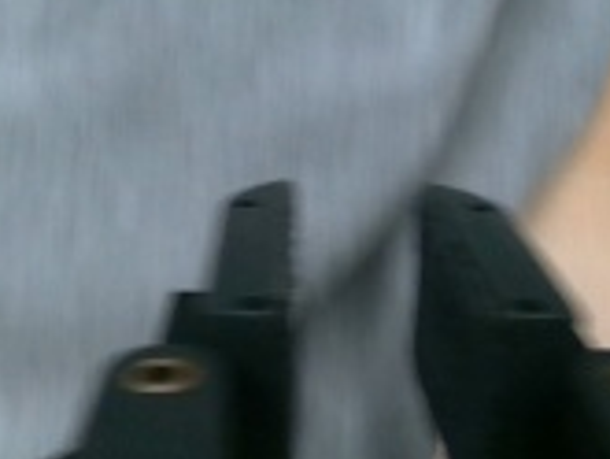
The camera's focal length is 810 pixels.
How far does the camera sit from point <338, 231>, in millimetres?
=> 145 millimeters.
How far does the camera sit from point <467, 75>, in millimetres?
=> 170 millimeters.
How far does the camera sit from point <68, 27>, in millimetres?
=> 180 millimeters.
How far does the camera sit from point <83, 301>, in millimetres?
=> 138 millimeters.
How far does the camera sit from point <552, 416>, in millimetres?
=> 77 millimeters.
How far does the camera sit from point <94, 216>, in millimetres?
=> 154 millimeters.
In this picture, how far from the camera is point <460, 9>, in millimetres?
=> 178 millimeters.
What is the true 3D distance from point <552, 416> to point <94, 216>, in millimetres?
=> 102 millimeters.
